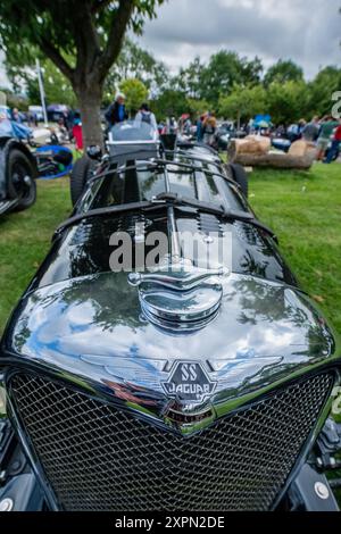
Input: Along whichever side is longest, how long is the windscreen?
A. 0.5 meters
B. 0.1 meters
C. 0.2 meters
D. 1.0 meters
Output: A
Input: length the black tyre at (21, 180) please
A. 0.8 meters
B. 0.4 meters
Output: A
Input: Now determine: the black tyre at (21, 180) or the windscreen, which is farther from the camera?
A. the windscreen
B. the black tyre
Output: B
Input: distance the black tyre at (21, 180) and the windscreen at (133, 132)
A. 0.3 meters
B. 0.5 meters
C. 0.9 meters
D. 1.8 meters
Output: D
